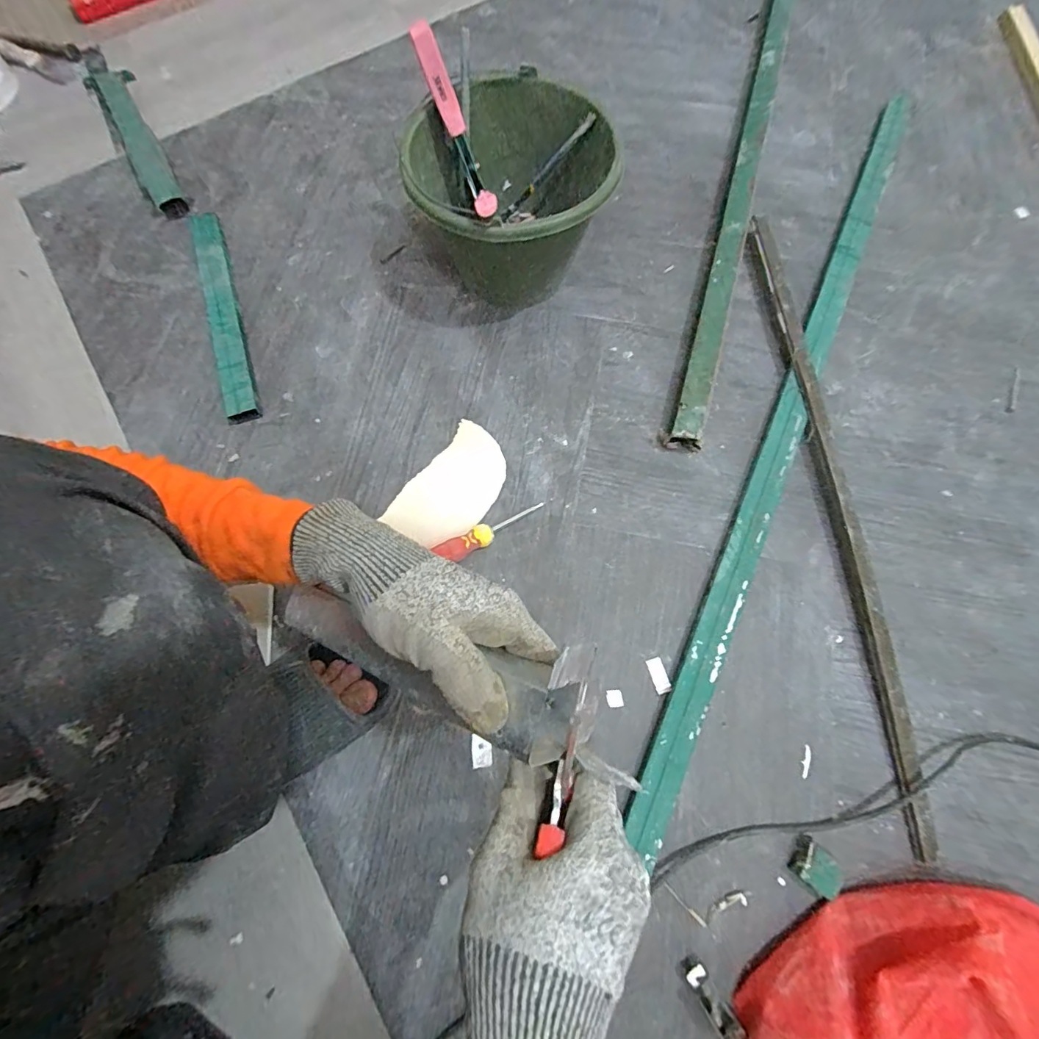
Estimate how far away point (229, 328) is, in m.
0.673
